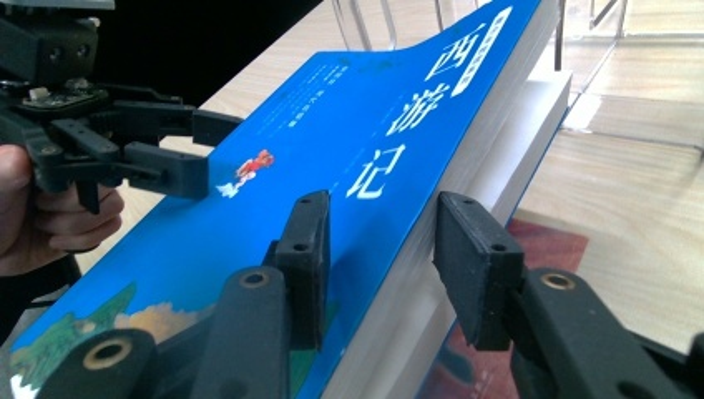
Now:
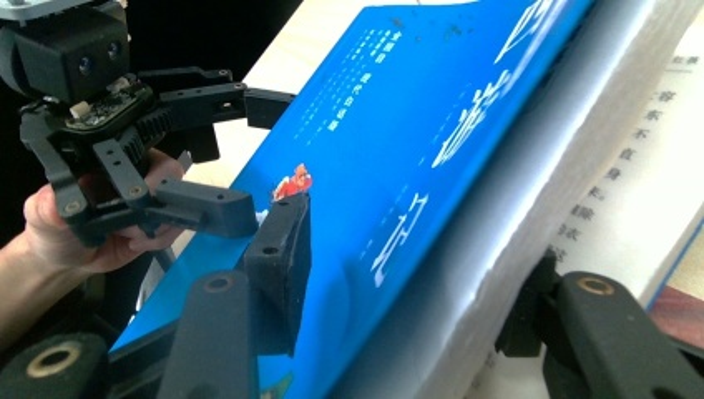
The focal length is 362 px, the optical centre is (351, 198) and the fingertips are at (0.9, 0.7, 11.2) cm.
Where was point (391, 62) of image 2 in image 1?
[340, 83]
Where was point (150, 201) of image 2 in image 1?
[118, 158]
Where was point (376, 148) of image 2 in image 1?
[332, 126]
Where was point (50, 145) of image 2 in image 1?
[12, 112]
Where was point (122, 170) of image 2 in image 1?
[88, 136]
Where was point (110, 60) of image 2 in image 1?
[77, 59]
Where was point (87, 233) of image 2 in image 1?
[54, 176]
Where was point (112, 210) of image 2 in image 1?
[81, 161]
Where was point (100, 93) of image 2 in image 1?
[59, 86]
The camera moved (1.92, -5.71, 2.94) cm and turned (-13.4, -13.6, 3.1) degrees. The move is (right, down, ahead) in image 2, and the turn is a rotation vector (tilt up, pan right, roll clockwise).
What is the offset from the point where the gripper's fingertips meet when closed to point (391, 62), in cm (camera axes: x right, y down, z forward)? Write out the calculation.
Match in image 1: (340, 83)
Lens distortion: small
Without the rotation = (340, 83) rotated by (13.4, 13.6, -3.1) degrees = (421, -25)
Shift in y = -25 - 62 = -87 px
Pixels from centre = -25 - 198 = -223 px
Depth = (focal length × move down - pixels from centre × move ahead) / shift = (362 × (-5.71) - (-223) × 2.94) / (-87) = (-2067.02 - (-655.62)) / (-87) = -1411.4 / (-87) = 16.2 cm
Right of the camera = (x - centre x) × depth / focal length = (391 - 351) × 16.2 / 362 = 1.8 cm
Down from the camera = (y - centre y) × depth / focal length = (62 - 198) × 16.2 / 362 = -6.1 cm
From the fingertips = (right, down, depth) - fingertips = (1.8, -6.1, 16.2) - (0.9, 0.7, 11.2) = (0.9, -6.8, 5.0) cm
If I closed now, would that point be between the fingertips? no
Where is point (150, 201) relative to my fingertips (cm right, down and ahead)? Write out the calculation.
Match in image 1: (118, 158)
Lens distortion: small
Without the rotation = (118, 158) rotated by (13.4, 13.6, -3.1) degrees = (214, 88)
Shift in y = 88 - 201 = -113 px
Pixels from centre = 88 - 198 = -110 px
Depth = (focal length × move down - pixels from centre × move ahead) / shift = (362 × (-5.71) - (-110) × 2.94) / (-113) = (-2067.02 - (-323.4)) / (-113) = -1743.62 / (-113) = 15.4 cm
Right of the camera = (x - centre x) × depth / focal length = (150 - 351) × 15.4 / 362 = -8.6 cm
Down from the camera = (y - centre y) × depth / focal length = (201 - 198) × 15.4 / 362 = 0.1 cm
From the fingertips = (right, down, depth) - fingertips = (-8.6, 0.1, 15.4) - (0.9, 0.7, 11.2) = (-9.5, -0.6, 4.2) cm
If I closed now, would that point be between the fingertips? no
